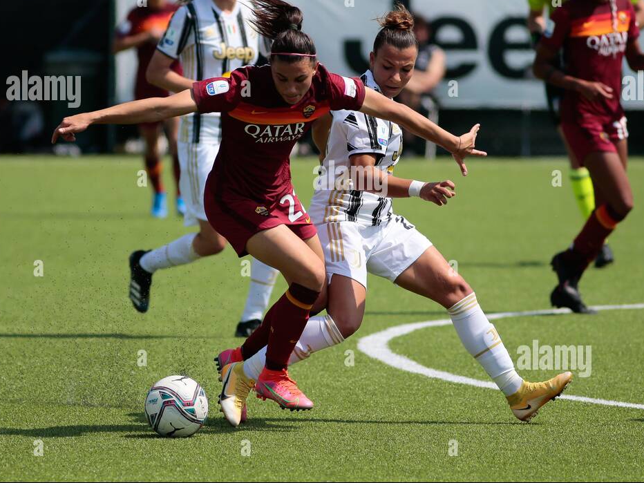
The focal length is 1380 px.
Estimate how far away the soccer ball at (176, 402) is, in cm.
559.0
